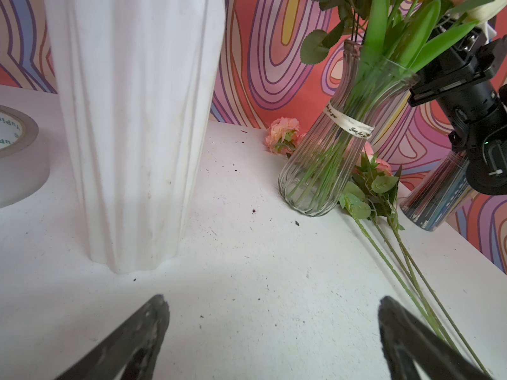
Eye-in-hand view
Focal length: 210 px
State the lateral offset of the stem at (406,252) with respect to the gripper tips. Answer in centimetres.
Probably 22.0 cm right.
Tell me the sideways distance I'd have to cover to line up with the white vase. Answer in centimetres.
Close to 5.7 cm left.
From the end effector's own viewpoint, up or down to point at the white vase?
Up, in its own frame.
